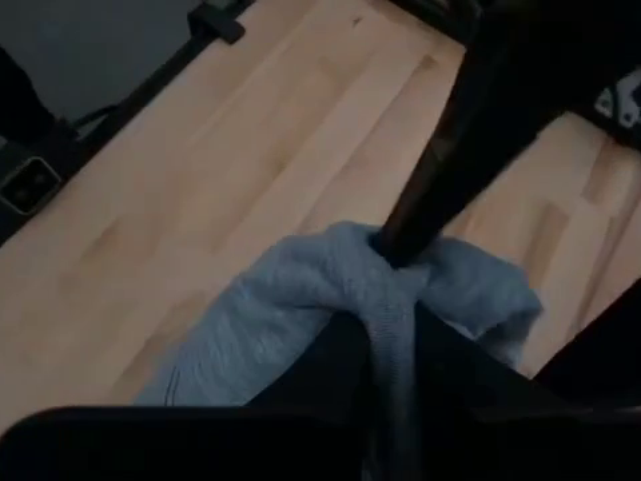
Q: So how far away from us is the grey garment at (x=350, y=261) in this picture in mm? No need to be exact.
A: 105 millimetres
Q: What's the z-distance of point (x=375, y=68) from the camera in mm? No need to be exact.
A: 492 millimetres
Q: What is the depth value of point (x=484, y=318) in mm? No need to be exact.
A: 107 millimetres
Q: Point (x=566, y=209) is it farther from camera than point (x=90, y=230)?
A: yes
Q: Could you estimate how far point (x=546, y=254) is from the camera in mm? No need to be exact.
A: 432 millimetres
Q: So how far away from us is point (x=261, y=279) in this picture in mm? No need to be exact.
A: 125 millimetres
